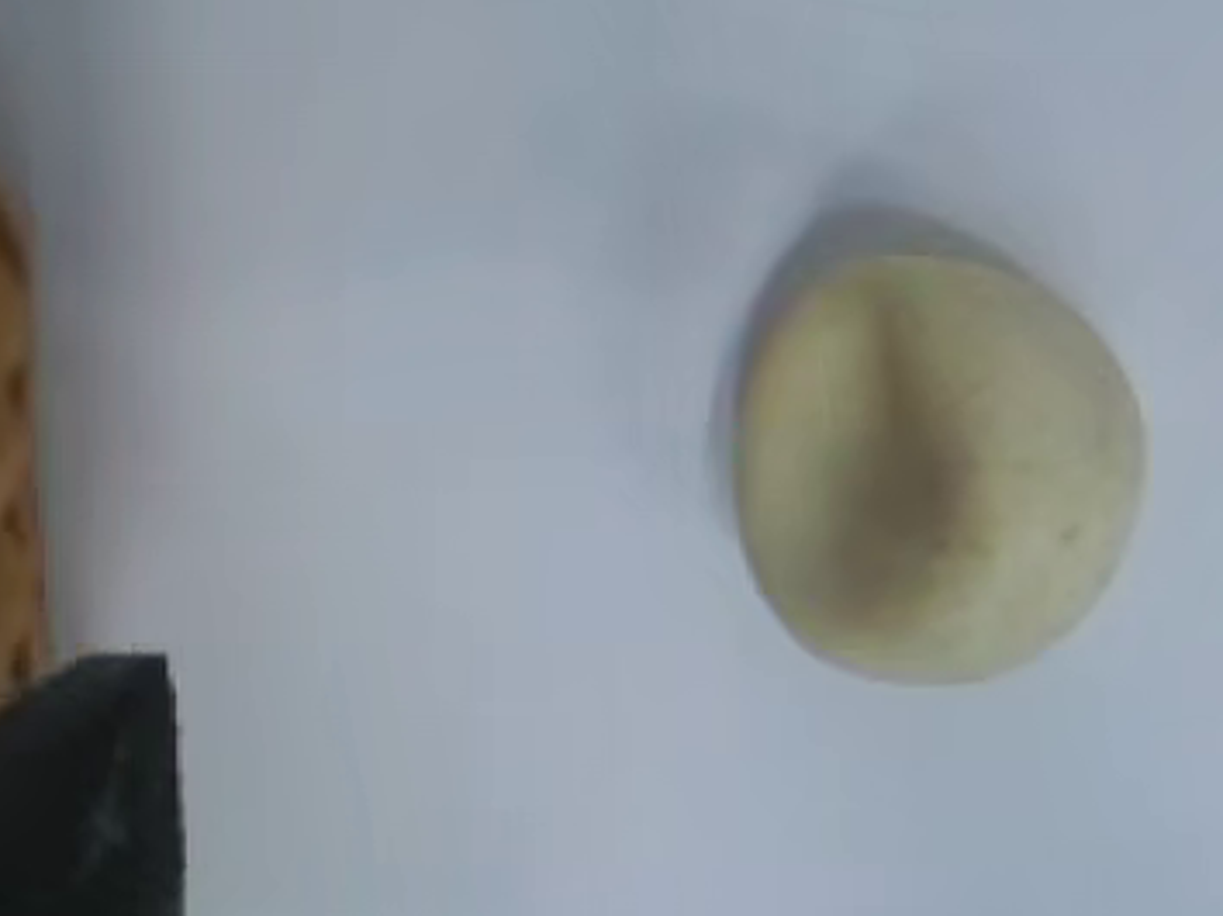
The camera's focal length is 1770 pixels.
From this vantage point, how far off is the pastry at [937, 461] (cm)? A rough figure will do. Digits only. 27
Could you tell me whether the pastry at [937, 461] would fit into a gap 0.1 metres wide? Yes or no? yes
